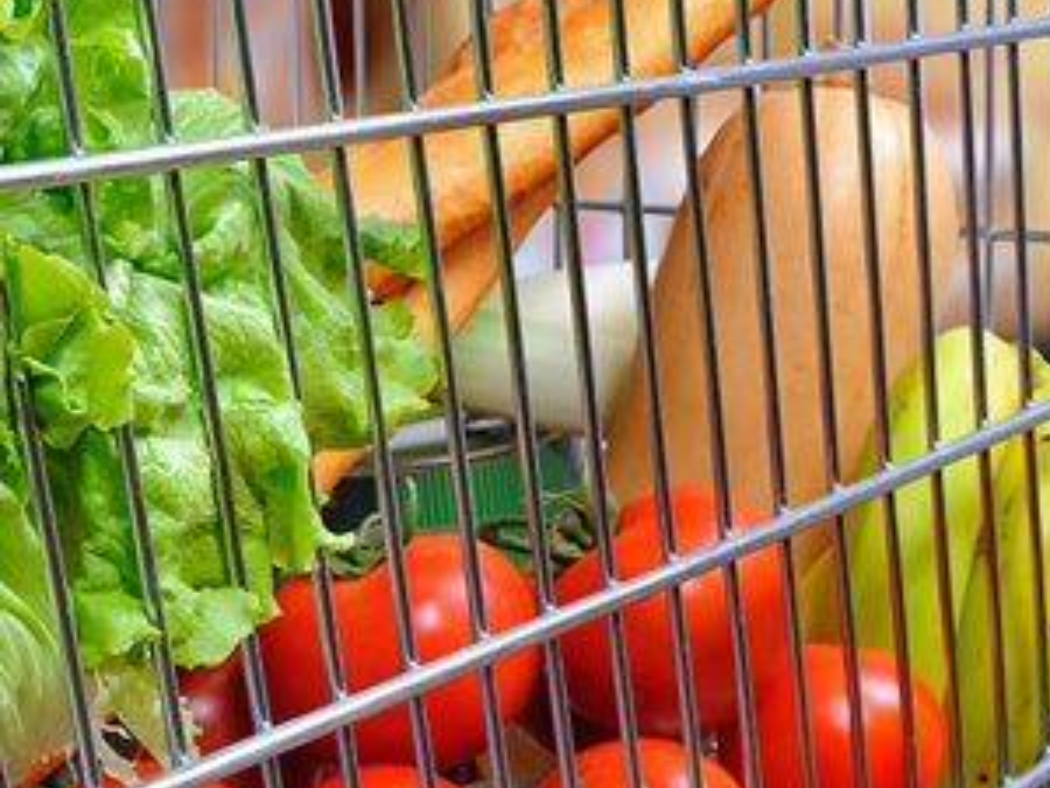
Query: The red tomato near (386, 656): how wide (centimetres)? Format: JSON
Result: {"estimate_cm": 7.3}
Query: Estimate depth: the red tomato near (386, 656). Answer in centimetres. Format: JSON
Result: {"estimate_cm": 99.9}
